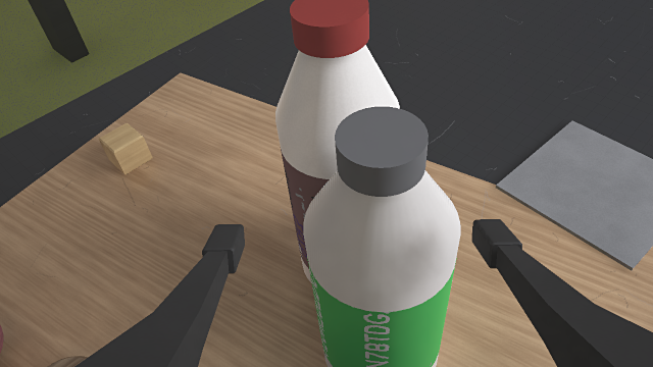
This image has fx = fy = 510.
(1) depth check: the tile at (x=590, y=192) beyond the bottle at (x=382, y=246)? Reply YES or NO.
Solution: YES
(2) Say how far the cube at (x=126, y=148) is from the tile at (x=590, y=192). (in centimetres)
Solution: 31.4 cm
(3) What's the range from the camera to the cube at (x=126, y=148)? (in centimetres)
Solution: 36.5 cm
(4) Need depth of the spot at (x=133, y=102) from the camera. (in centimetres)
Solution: 44.2 cm
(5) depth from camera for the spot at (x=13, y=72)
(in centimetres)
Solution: 175.2 cm
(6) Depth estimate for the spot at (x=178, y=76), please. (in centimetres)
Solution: 46.1 cm
